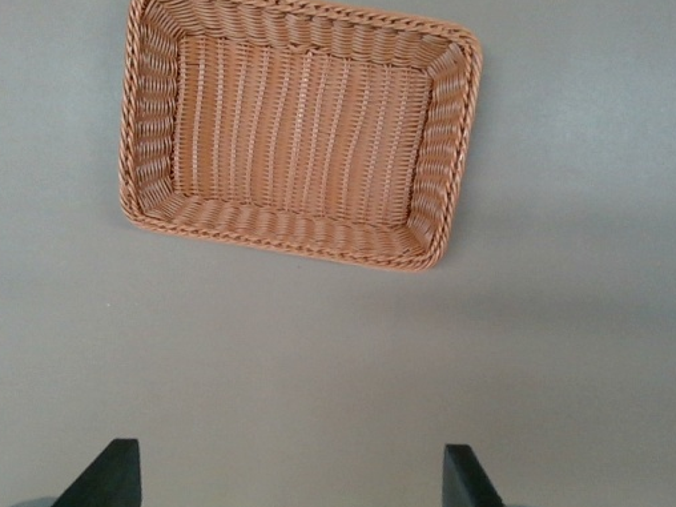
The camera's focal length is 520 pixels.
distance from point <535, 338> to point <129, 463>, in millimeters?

Looks like 569 mm.

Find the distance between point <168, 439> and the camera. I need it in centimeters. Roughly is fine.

65 cm.

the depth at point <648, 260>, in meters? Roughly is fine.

About 0.61 m from the camera.

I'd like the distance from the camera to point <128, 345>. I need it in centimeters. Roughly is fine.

Roughly 62 cm from the viewpoint.

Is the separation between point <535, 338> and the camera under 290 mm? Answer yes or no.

No

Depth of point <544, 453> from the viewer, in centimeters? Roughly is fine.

Estimated at 65 cm.

